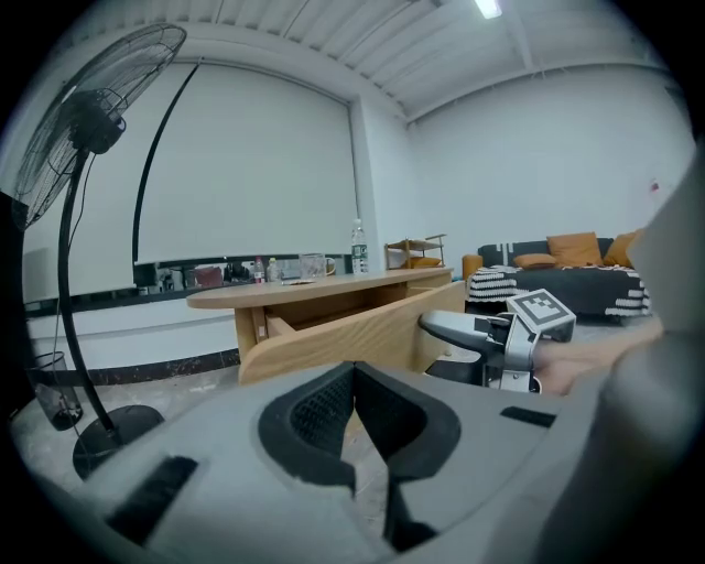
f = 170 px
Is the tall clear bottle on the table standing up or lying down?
Standing upright
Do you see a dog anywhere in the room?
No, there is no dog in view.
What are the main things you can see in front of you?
I can see a standing fan, a wooden table with bottles and a glass mug on it, a dark sofa with orange cushions, a waste bin, window blinds, and a hand-held gripper with a square black-and-white marker.
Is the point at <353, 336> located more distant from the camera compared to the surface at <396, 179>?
No.
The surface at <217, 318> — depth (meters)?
~0.75 m.
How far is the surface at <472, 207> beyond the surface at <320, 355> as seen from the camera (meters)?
~1.64 m.
